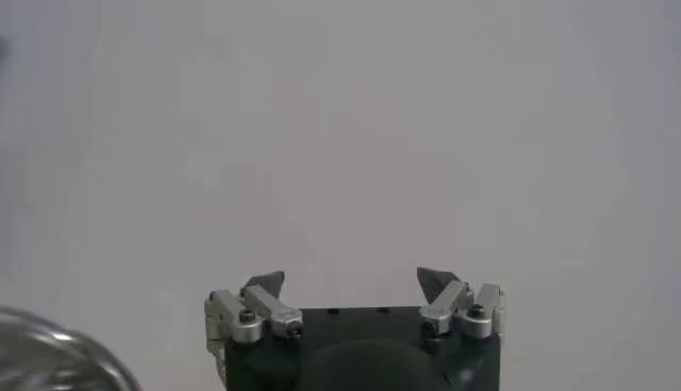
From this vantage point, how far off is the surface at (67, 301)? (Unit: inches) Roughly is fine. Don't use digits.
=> Fifteen inches
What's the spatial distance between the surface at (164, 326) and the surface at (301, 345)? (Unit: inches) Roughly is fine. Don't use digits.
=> Twelve inches
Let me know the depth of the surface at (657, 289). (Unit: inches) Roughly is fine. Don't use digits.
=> Fourteen inches
